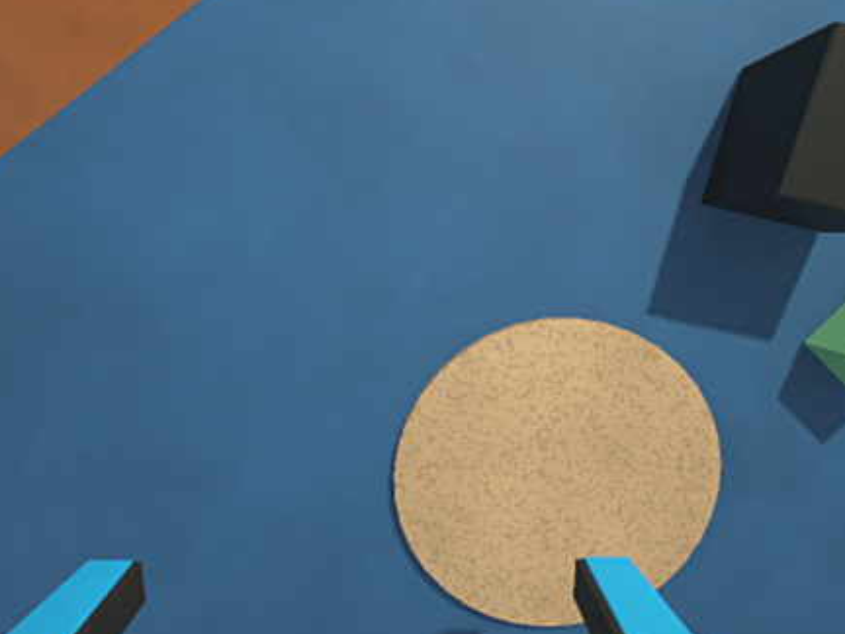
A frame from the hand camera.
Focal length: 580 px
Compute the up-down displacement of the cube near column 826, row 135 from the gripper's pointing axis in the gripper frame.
9.1 cm up
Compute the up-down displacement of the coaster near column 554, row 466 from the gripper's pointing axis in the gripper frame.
0.3 cm up
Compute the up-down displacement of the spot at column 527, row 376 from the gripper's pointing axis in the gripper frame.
3.0 cm up
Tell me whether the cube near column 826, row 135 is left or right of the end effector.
right
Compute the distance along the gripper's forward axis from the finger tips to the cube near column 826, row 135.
1.9 cm
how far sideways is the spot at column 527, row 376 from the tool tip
4.4 cm right
